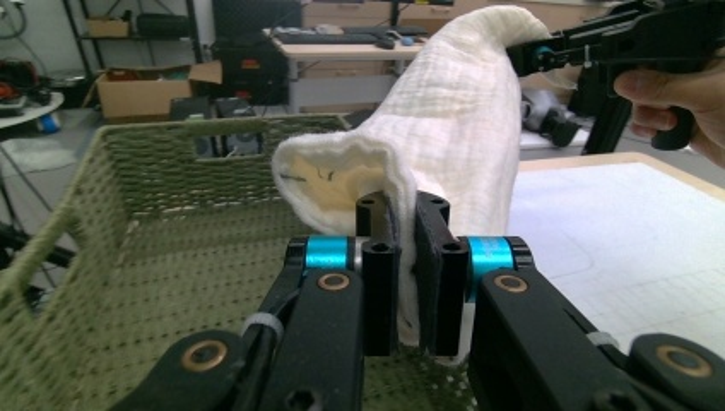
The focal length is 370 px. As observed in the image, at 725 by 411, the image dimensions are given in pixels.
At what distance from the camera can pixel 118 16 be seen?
246.2cm

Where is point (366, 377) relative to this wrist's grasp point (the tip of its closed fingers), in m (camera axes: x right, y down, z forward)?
(-0.007, 0.124, 0.170)

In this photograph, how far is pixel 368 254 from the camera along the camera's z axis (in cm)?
7.9

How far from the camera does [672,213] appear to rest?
54.3cm

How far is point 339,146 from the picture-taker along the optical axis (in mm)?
127

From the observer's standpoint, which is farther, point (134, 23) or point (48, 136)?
point (134, 23)

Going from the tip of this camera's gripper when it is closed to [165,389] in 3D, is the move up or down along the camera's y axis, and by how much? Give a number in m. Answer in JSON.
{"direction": "down", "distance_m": 0.017}

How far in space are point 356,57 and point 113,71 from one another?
1.802 meters

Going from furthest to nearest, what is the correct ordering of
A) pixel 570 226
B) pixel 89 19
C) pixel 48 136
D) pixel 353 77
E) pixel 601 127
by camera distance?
pixel 89 19
pixel 48 136
pixel 353 77
pixel 601 127
pixel 570 226

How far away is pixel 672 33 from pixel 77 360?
455 mm

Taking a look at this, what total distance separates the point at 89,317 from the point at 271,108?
259.2cm

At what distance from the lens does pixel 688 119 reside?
0.260 meters

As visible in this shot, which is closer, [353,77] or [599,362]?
[599,362]

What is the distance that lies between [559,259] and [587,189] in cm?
21.8

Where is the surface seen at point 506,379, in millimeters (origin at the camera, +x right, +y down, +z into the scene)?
(25, 30, 64)

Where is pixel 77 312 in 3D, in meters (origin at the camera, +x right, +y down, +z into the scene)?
(-0.217, 0.081, 0.280)

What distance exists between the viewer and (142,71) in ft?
7.873

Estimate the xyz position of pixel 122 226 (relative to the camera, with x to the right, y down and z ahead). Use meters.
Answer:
(-0.263, 0.023, 0.402)

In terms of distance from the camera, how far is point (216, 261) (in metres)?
0.389

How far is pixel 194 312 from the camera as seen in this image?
332 mm

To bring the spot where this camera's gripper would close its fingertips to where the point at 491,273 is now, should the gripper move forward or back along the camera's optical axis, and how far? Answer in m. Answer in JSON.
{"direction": "back", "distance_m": 0.041}

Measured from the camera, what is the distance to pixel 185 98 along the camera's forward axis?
1.748 metres

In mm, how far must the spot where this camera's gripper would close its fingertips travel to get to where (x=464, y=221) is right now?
45

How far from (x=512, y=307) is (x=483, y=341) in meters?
0.012

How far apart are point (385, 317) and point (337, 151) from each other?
6.5 centimetres

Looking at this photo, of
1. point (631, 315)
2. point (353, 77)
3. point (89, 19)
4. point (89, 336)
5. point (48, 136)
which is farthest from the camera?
point (89, 19)

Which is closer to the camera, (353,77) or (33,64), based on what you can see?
(353,77)
